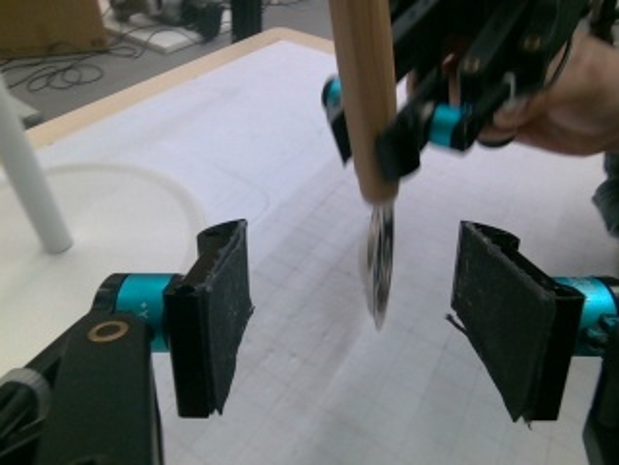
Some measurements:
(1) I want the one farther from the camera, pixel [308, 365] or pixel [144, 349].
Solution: pixel [308, 365]
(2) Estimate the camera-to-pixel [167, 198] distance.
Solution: approx. 34.6 cm
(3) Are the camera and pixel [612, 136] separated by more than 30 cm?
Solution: no
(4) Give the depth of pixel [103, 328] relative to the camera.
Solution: approx. 6.7 cm
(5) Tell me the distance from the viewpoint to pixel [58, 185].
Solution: approx. 34.9 cm
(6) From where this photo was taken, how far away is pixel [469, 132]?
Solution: approx. 14.7 cm
